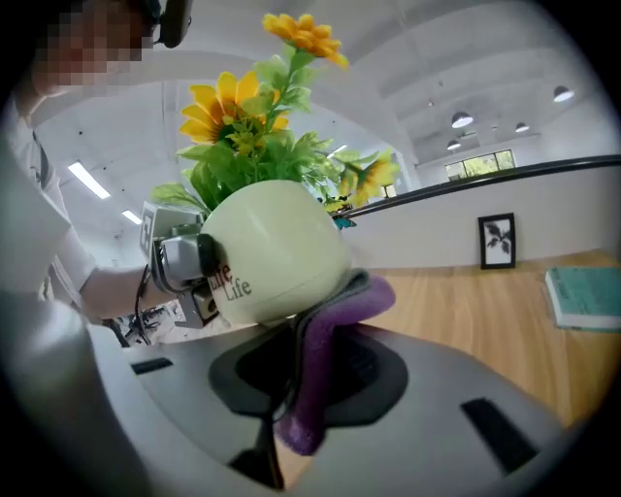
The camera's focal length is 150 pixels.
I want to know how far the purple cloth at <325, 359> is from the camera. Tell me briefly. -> About 82 mm.
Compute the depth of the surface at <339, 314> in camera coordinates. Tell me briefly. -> Somewhere near 89 mm.
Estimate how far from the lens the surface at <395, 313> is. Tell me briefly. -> Maybe 311 mm.
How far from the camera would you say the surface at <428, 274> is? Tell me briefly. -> Maybe 394 mm.
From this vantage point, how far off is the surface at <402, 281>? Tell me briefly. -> Around 419 mm.
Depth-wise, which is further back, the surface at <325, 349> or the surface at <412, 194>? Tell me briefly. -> The surface at <412, 194> is further.
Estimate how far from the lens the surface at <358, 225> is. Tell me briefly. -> Its depth is about 582 mm.
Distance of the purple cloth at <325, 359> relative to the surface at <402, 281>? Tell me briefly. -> Best guess: 445 mm.
